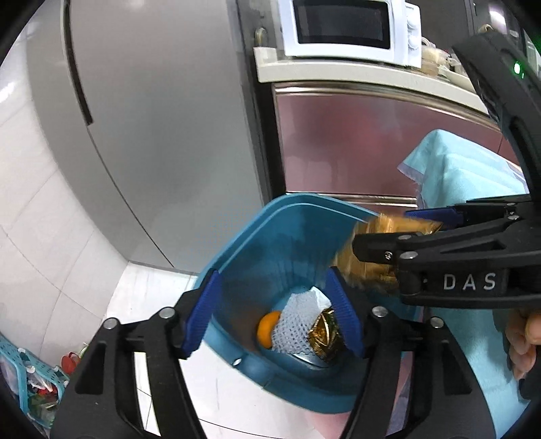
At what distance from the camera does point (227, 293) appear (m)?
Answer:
Approximately 0.230 m.
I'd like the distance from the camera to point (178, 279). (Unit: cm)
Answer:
Approximately 96.5 cm.
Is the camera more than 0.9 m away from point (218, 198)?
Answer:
No.
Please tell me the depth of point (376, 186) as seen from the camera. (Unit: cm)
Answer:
Approximately 54.4 cm.
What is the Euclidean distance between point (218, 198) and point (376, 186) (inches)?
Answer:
Approximately 18.2 in.
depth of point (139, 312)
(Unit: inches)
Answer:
Approximately 32.5 in.
